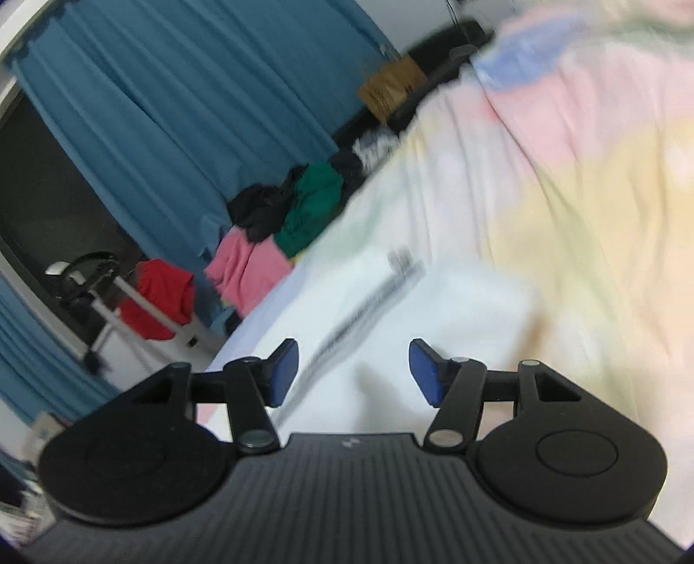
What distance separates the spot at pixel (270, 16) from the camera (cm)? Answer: 124.1 centimeters.
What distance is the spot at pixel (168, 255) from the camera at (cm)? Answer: 129.5 centimeters.
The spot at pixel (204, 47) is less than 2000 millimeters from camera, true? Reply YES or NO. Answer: YES.
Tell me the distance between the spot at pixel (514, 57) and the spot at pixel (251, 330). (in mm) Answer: 716 millimeters.
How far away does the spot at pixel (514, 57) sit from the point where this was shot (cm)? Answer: 49.5 centimeters.
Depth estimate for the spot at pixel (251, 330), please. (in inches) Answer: 17.4 inches.
